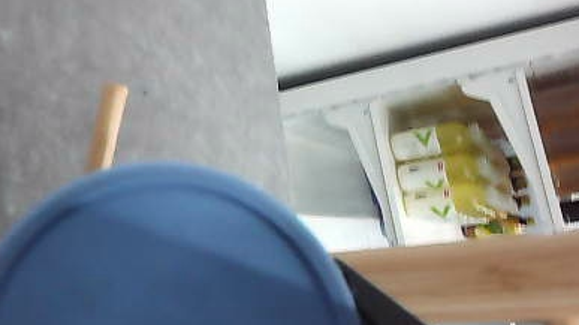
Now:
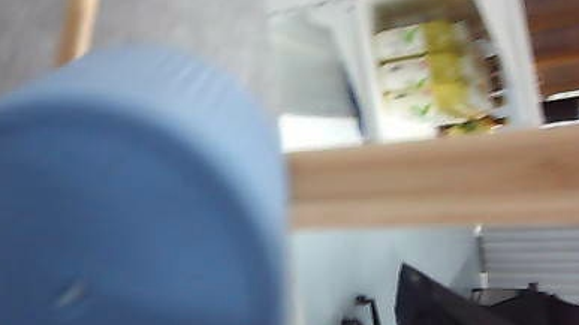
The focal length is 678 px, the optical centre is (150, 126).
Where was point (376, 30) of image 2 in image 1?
[392, 131]
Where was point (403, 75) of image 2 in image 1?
[421, 176]
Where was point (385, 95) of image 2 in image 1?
[404, 195]
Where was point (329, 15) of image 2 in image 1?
[346, 117]
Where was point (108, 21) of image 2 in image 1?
[131, 131]
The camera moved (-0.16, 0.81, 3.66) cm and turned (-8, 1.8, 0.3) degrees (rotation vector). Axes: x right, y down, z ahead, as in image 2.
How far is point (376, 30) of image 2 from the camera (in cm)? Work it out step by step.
In image 1: (392, 131)
Lens distortion: small
Without the rotation = (392, 131) rotated by (8, -1.8, -0.3) degrees = (370, 35)
Disparity in x = 370 - 376 = -6 px, too small to triangulate
Depth by eye ≈ 160.9 cm
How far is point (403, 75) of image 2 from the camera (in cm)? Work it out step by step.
In image 1: (421, 176)
Lens distortion: small
Without the rotation = (421, 176) rotated by (8, -1.8, -0.3) degrees = (396, 80)
Disparity in x = 396 - 403 = -7 px, too small to triangulate
Depth by eye ≈ 156.4 cm
